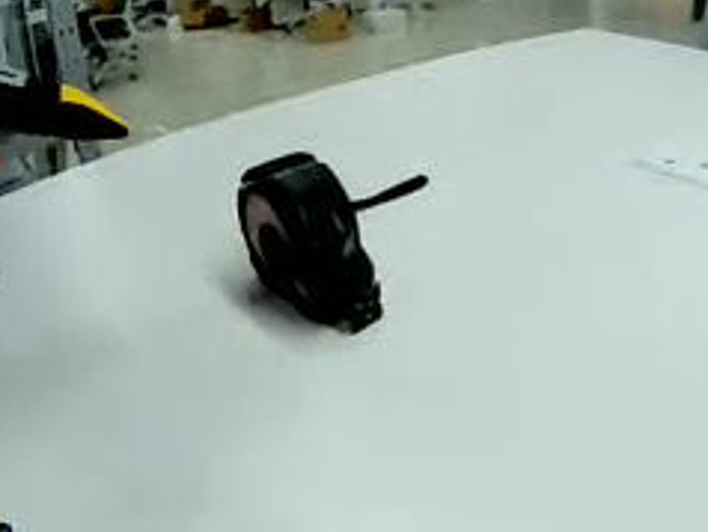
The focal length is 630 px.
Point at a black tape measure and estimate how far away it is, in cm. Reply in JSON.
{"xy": [310, 257], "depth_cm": 34.9}
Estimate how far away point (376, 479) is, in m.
0.26
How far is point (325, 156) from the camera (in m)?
0.61
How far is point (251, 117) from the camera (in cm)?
74.4
